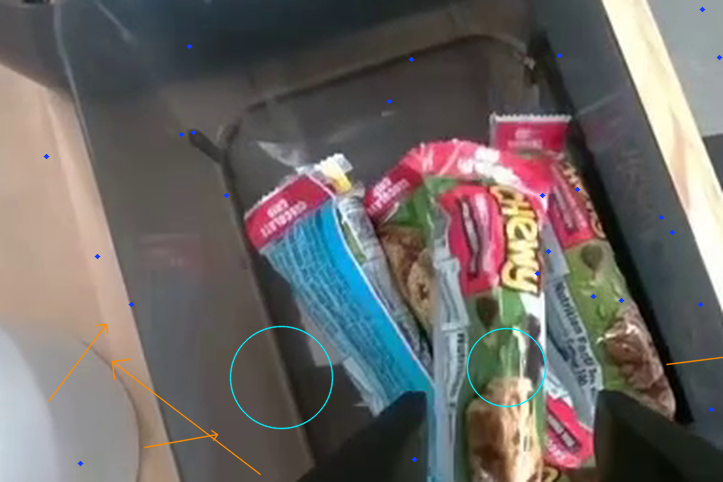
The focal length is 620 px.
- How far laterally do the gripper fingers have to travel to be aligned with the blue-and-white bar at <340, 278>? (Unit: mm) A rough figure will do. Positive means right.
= -43
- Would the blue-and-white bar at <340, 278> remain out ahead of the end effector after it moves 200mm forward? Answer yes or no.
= No.
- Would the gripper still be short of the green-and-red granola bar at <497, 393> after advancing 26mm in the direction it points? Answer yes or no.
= Yes.
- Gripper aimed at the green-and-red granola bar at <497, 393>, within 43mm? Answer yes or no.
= Yes.
